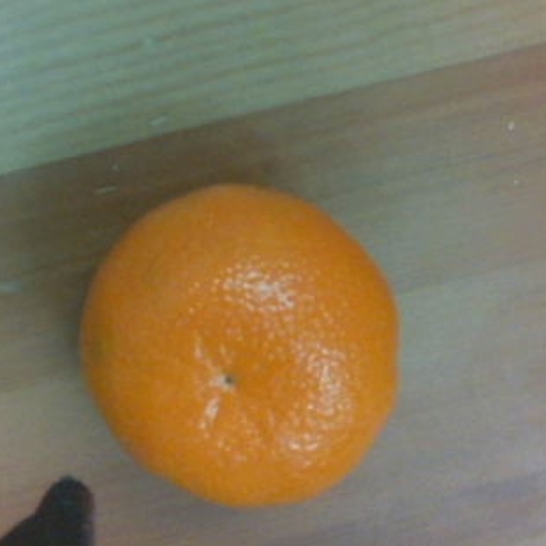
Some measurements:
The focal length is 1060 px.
Estimate how far from the lens the tangerine is.
(a) 15.6 centimeters
(b) 9.4 centimeters
a

Jaw opening for the tangerine?
(a) 2.9 centimeters
(b) 1.1 centimeters
(c) 1.8 centimeters
(d) 4.9 centimeters
d

